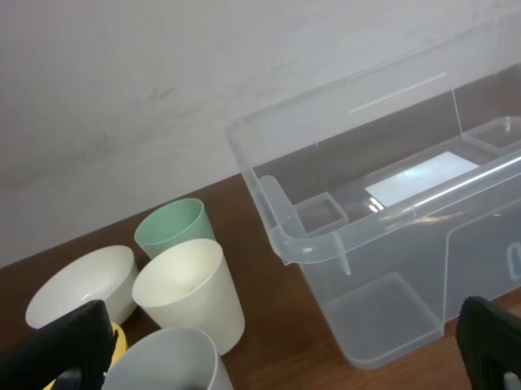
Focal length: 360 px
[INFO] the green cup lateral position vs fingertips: 14.5 cm to the left
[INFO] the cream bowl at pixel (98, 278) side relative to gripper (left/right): left
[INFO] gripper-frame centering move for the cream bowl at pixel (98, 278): 23.3 cm to the left; 21.8 cm down
